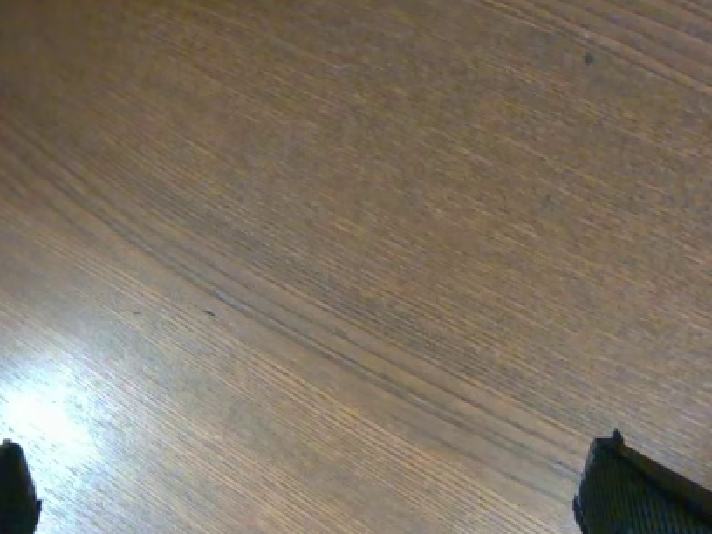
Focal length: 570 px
Operator: How far from the surface at (143,264) is the surface at (519,365) in centimetres? No need to be exact.
Robot: About 18 cm
Operator: How big is the depth gap between the surface at (143,264) and the surface at (711,508) in centimetres? No need to be exact.
Robot: About 20 cm
Operator: does the camera sit more than 35 cm from the surface at (302,414)
Robot: No
Operator: What's the depth to the surface at (498,372) in centimetres? No need to be exact.
Robot: About 24 cm
Operator: Length of the straight line joining the surface at (201,444) and the surface at (711,508) in centimetres? No need to be exact.
Robot: About 24 cm
